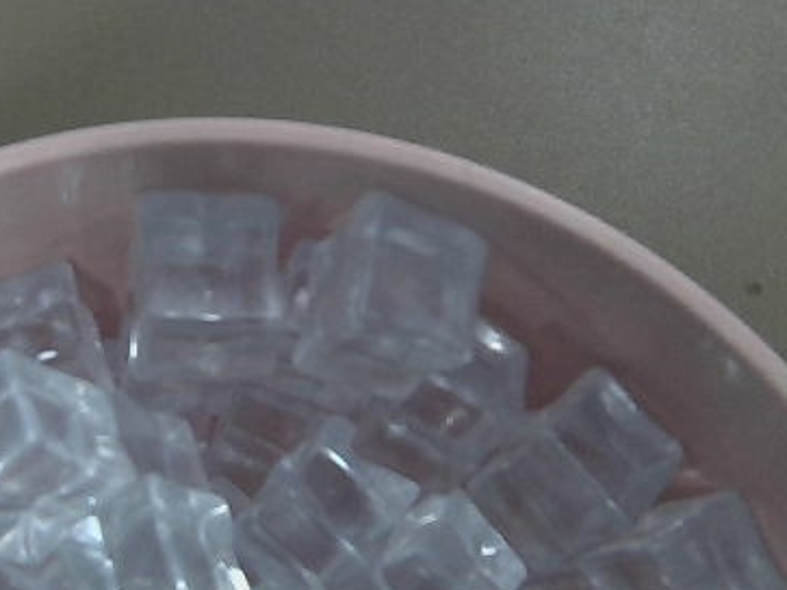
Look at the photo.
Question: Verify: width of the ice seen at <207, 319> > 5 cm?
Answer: no

